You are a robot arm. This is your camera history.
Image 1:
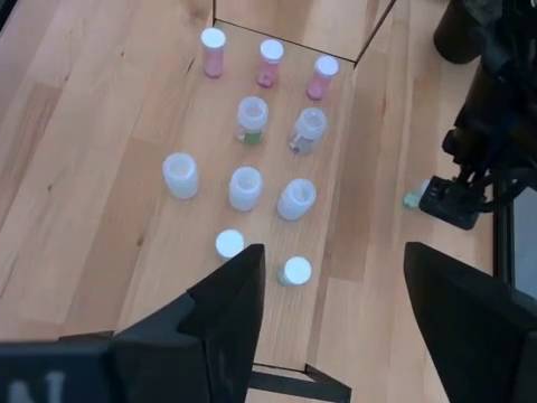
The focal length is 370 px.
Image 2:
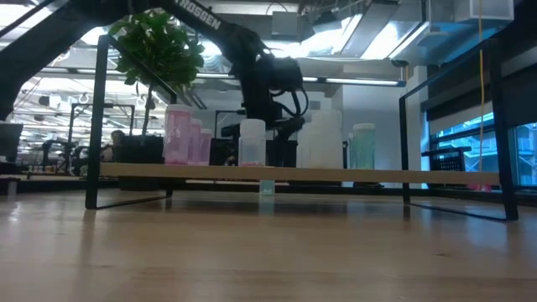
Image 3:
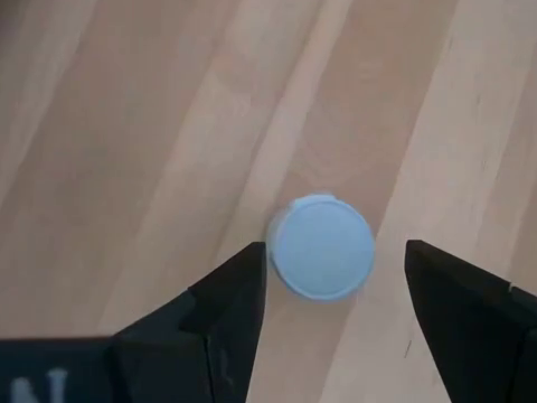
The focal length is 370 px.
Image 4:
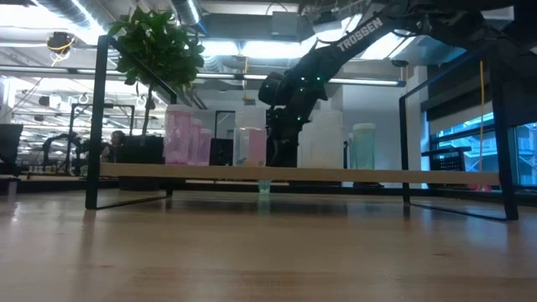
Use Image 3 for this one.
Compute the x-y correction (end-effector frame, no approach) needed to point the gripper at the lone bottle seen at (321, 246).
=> Just 0.5cm to the left and 1.2cm up.
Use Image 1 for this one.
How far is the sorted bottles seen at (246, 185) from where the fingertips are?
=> Something like 26.9cm.
